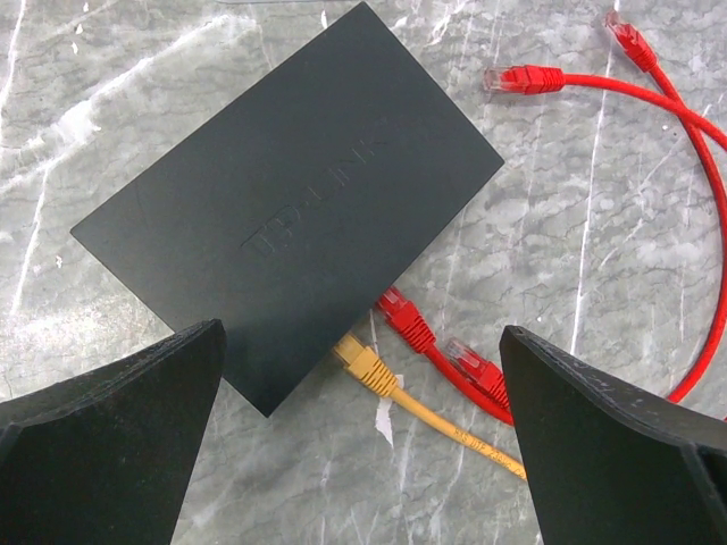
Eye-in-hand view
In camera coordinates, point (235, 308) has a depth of 18.9 centimeters.
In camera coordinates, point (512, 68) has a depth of 26.3 centimeters.
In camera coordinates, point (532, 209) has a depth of 26.4 centimeters.
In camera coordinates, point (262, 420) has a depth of 21.2 centimeters.
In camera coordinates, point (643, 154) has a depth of 29.2 centimeters.
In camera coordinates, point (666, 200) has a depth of 29.3 centimeters.
